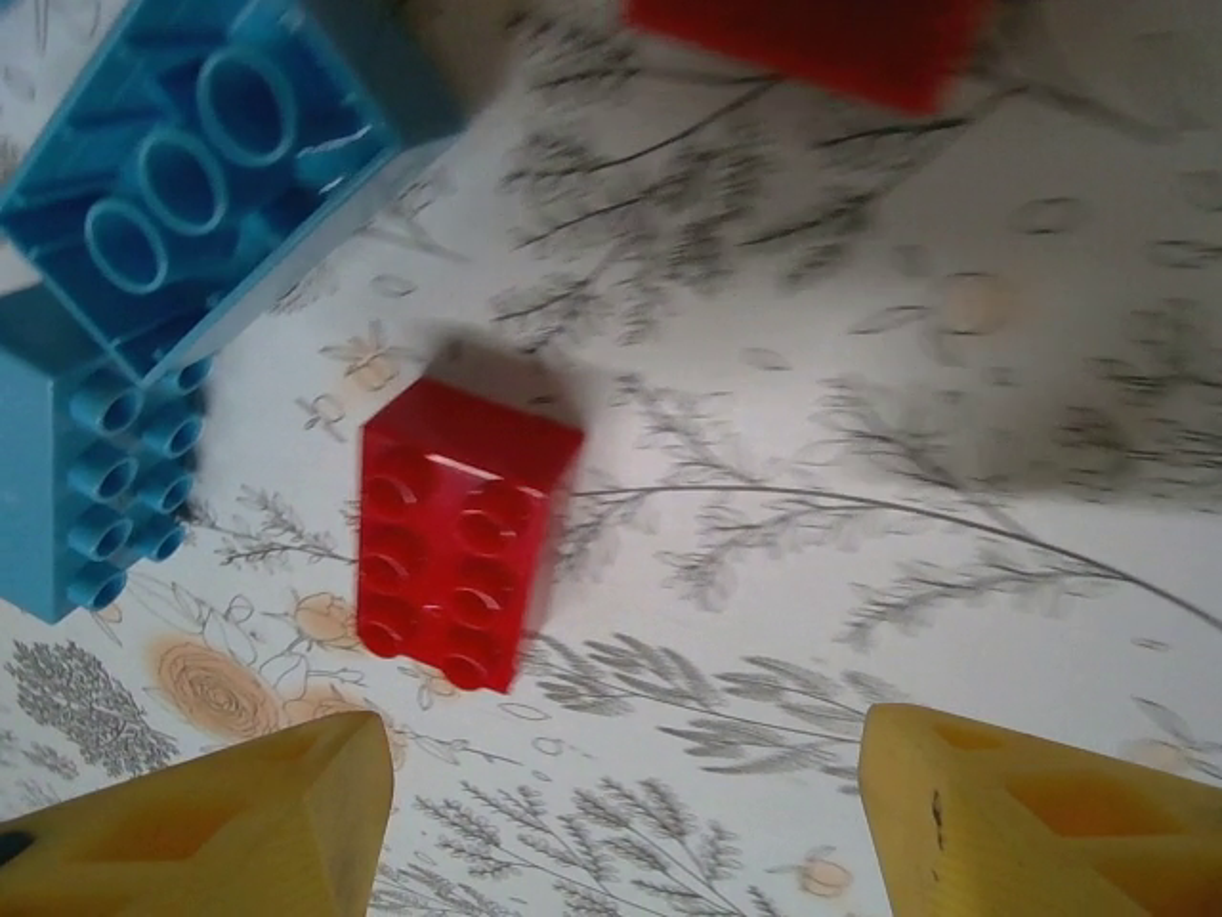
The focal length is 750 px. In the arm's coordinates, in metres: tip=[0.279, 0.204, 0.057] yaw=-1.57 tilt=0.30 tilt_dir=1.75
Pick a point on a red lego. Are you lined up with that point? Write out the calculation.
Red lego: pixel (464, 472)
Spot straight below the gripper: (696, 544)
Gap right in the picture: about -0.033 m
Gap up in the picture: about 0.020 m
Picture right, in the arm's axes = (cos(yaw), sin(yaw)) = (cos(-1.57), sin(-1.57)) = (0.001, -1.000)
Picture up, in the arm's axes = (-sin(yaw), cos(yaw)) = (1.000, 0.001)
Move = gap right * picture right + gap up * picture up = -0.033 * (0.001, -1.000) + 0.020 * (1.000, 0.001) = (0.020, 0.033) m
Target = tip + move = (0.279, 0.204) + (0.020, 0.033) = (0.299, 0.237) m
Distance to move = sqrt(0.020^2 + 0.033^2) = 0.039 m
Lined up (within 0.02 m)? 0.039 >= 0.02, so no
